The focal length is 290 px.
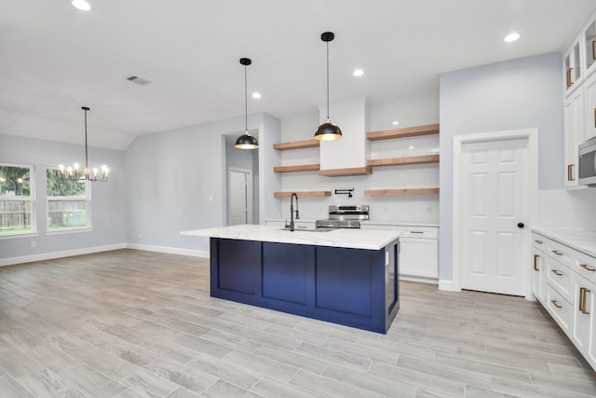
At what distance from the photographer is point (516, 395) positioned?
5.92 ft

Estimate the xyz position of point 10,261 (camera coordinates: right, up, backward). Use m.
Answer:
(-5.56, -1.21, -5.67)

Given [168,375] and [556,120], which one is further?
[556,120]

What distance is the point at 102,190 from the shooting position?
713 centimetres

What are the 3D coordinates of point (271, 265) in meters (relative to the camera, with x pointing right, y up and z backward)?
(-0.29, -0.72, -3.19)

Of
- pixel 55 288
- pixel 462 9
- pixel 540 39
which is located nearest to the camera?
pixel 462 9

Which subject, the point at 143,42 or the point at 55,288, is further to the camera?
the point at 55,288

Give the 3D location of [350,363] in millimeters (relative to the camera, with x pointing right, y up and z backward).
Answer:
(391, -1219, -2180)

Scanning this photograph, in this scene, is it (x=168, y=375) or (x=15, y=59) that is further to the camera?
(x=15, y=59)

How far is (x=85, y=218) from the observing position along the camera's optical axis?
6926 mm

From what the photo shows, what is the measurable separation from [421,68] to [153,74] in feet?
11.4

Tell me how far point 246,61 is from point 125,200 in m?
5.85

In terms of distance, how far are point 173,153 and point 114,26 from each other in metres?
4.07

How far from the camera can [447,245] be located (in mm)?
3838

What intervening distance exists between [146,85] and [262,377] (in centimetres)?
409

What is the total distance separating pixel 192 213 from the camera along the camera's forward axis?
20.9 ft

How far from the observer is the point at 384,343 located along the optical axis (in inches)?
96.7

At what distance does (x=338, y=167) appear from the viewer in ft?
16.3

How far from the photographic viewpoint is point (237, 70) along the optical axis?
3.76 meters

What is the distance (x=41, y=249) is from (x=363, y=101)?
7.07 meters

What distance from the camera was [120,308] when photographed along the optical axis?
3357 millimetres

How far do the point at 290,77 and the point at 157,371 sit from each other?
356 cm

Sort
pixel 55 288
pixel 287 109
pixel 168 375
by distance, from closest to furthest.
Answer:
pixel 168 375, pixel 55 288, pixel 287 109
